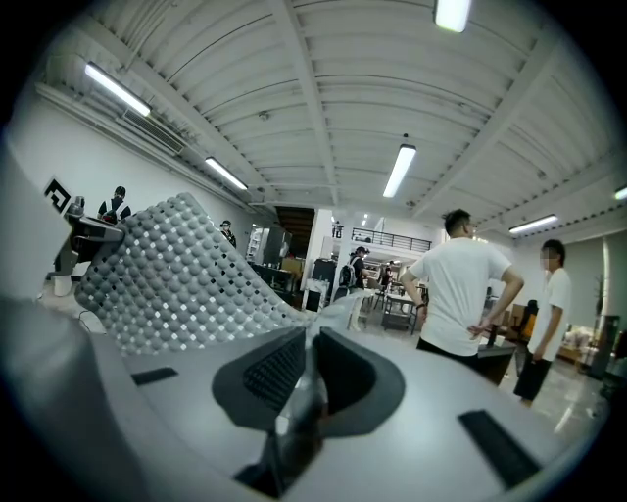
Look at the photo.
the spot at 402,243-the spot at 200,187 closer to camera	the spot at 200,187
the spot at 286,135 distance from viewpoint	176 centimetres
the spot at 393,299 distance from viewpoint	284 centimetres
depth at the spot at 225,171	222 centimetres
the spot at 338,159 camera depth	212 centimetres
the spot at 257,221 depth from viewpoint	469 centimetres
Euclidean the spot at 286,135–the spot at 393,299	352 centimetres
